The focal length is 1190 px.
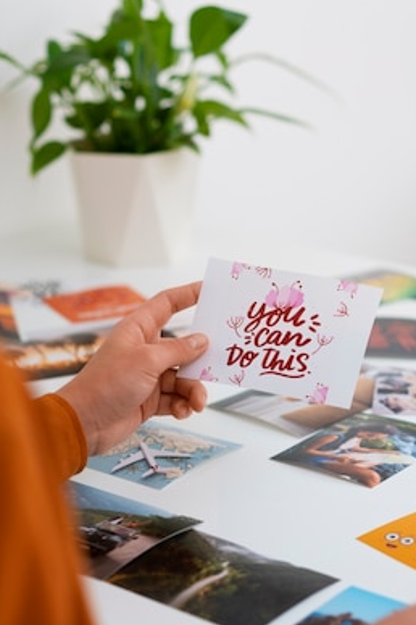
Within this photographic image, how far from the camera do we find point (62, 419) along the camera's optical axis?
1.04m

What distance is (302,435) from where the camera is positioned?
3.86 feet

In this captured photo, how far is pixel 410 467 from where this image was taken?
1.10 m

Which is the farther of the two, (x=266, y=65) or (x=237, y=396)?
(x=266, y=65)

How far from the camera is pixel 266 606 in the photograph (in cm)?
85

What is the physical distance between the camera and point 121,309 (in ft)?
5.13

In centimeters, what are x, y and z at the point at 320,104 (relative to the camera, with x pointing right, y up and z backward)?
(23, 42, -242)

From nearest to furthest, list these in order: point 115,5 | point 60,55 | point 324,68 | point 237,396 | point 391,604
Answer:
point 391,604 < point 237,396 < point 60,55 < point 115,5 < point 324,68

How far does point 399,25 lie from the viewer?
8.17ft

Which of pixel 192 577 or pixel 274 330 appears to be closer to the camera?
pixel 192 577

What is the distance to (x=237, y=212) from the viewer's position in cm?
234

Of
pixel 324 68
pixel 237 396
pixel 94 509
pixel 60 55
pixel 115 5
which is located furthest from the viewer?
pixel 324 68

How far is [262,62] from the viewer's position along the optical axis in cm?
229

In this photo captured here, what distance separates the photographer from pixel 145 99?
67.7 inches

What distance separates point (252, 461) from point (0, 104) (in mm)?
947

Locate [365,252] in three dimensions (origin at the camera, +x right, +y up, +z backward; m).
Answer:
(0.34, 0.13, -2.61)

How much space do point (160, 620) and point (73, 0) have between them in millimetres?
1318

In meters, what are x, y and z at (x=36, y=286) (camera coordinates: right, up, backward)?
(-0.24, 0.04, -1.66)

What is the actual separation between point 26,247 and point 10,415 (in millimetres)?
1413

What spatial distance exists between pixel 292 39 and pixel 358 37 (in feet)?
0.61

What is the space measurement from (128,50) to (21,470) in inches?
52.7

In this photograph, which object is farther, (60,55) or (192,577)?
(60,55)

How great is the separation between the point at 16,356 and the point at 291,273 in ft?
1.36
